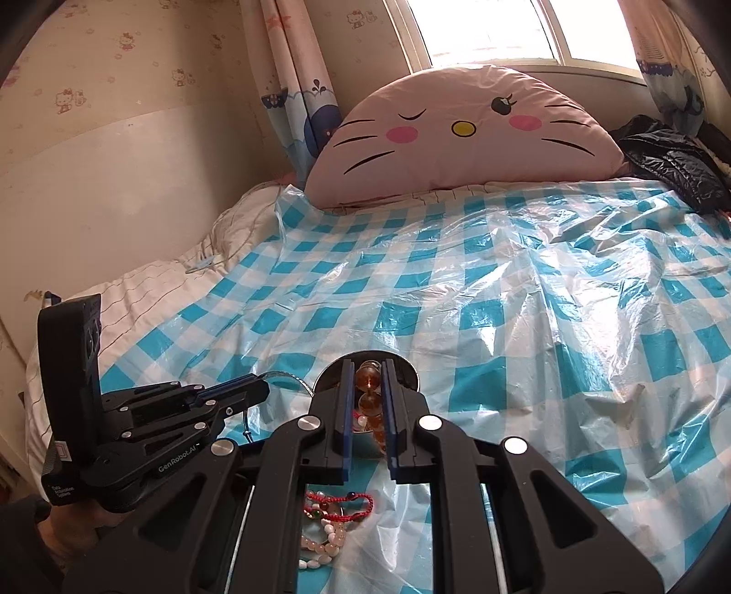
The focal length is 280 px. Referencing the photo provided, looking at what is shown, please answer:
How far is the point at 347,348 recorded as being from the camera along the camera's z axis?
350 millimetres

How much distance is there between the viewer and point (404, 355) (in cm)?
32.1

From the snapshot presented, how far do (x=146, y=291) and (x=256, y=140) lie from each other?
988 mm

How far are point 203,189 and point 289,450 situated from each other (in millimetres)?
1103

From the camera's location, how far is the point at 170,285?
532mm

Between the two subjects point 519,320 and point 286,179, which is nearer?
point 519,320

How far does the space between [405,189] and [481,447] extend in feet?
2.897

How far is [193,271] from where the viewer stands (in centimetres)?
65.6

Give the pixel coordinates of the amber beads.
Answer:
(368, 402)

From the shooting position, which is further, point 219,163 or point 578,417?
point 219,163

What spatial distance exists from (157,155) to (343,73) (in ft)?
2.588

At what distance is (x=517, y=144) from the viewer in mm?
629

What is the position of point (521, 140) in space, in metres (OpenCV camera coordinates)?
(0.451, -0.447, 0.620)

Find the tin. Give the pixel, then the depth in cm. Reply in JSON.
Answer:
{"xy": [411, 370], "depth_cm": 25.4}

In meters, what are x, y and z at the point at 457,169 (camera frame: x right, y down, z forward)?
(0.283, -0.385, 0.753)

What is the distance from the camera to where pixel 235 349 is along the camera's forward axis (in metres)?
0.409

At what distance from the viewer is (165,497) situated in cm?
4.1

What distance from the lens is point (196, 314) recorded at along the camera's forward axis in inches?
19.04

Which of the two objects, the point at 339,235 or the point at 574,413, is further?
the point at 339,235
